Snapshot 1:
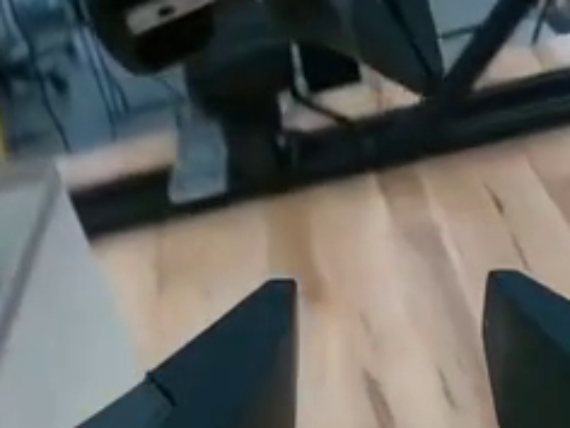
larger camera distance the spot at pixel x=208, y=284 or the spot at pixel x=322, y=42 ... the spot at pixel x=208, y=284
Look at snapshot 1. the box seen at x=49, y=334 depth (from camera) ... 32.1 centimeters
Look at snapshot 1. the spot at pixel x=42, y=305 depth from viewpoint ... 32.1 centimeters
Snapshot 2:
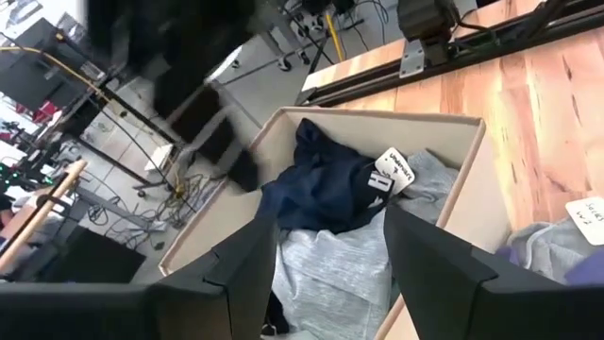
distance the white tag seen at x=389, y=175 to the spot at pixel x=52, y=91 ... 277.8 centimeters
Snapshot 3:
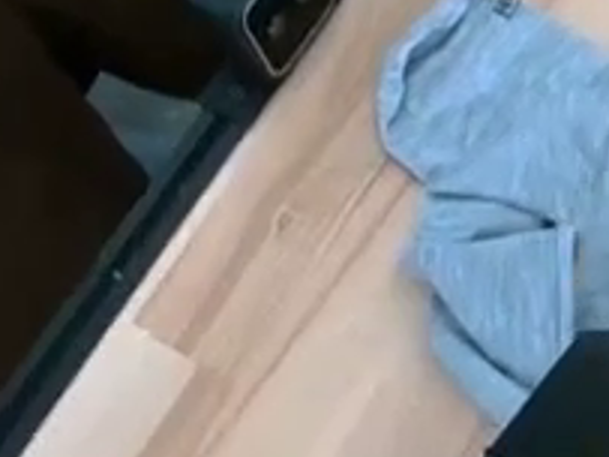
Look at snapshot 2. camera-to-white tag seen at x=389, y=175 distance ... 36.3 centimeters
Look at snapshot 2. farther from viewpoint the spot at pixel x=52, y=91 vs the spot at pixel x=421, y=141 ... the spot at pixel x=52, y=91
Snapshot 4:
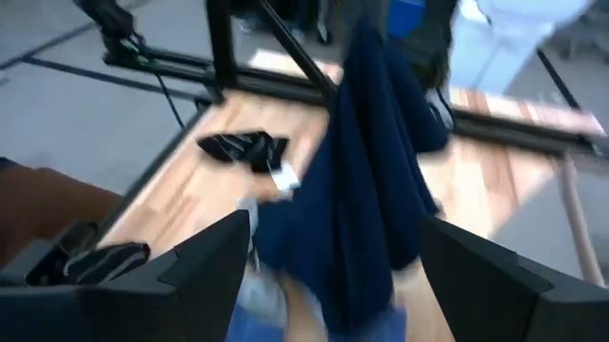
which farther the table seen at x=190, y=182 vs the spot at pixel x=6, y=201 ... the spot at pixel x=6, y=201
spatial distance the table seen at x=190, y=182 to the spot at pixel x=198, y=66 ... 33.8 centimeters
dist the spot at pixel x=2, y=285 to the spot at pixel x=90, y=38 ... 266.8 centimeters
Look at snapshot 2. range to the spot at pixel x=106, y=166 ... 300.2 centimeters
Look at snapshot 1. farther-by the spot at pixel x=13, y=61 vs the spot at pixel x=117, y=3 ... 233.7 centimeters
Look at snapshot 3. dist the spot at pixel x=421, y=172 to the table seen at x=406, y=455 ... 10.4 centimeters
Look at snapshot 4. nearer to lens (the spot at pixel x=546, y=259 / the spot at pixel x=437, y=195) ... the spot at pixel x=546, y=259
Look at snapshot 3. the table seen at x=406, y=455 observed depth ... 34.0 centimeters
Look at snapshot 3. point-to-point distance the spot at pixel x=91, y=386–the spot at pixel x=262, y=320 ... 6.4 centimeters
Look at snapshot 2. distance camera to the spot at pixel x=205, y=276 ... 6.1 centimeters
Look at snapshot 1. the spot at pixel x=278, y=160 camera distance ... 70.3 centimeters
